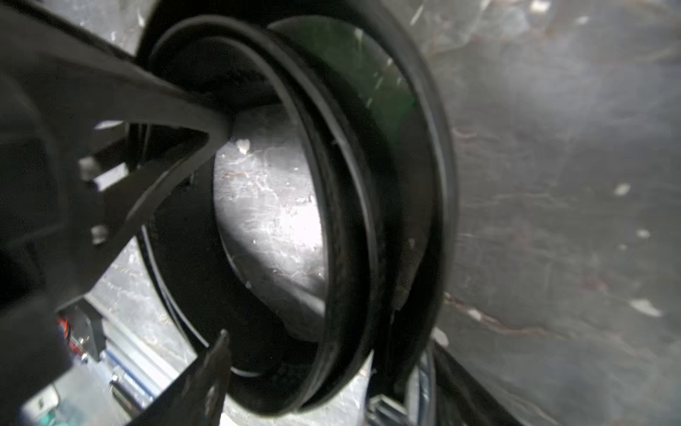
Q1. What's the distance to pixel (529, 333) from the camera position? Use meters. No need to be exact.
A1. 0.08 m, roughly.

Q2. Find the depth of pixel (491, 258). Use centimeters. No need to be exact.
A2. 8 cm, roughly.

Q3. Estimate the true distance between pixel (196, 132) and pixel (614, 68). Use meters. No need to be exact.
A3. It comes to 0.13 m.

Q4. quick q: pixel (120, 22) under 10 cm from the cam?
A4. no

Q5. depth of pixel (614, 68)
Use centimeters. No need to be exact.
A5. That's 6 cm.

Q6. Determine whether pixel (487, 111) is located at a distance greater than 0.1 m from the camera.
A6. no

